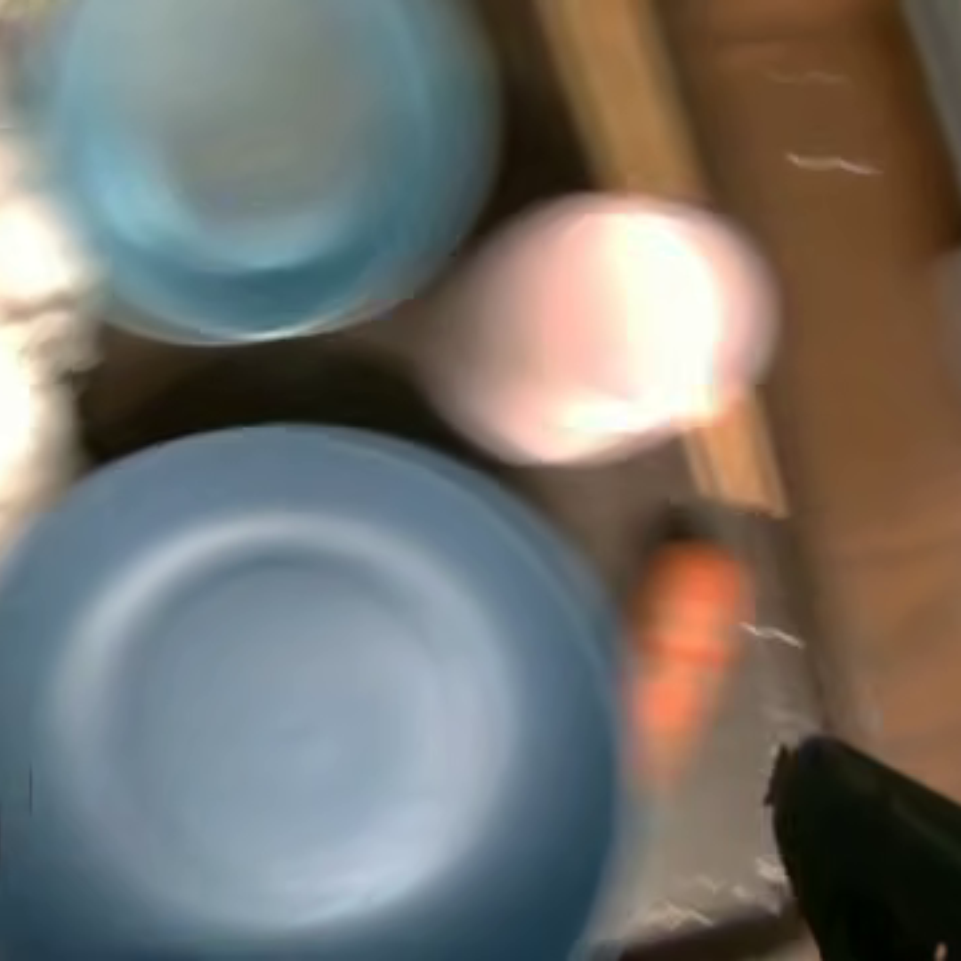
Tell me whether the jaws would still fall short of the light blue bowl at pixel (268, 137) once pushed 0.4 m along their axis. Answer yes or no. No
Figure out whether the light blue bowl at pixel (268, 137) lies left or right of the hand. left
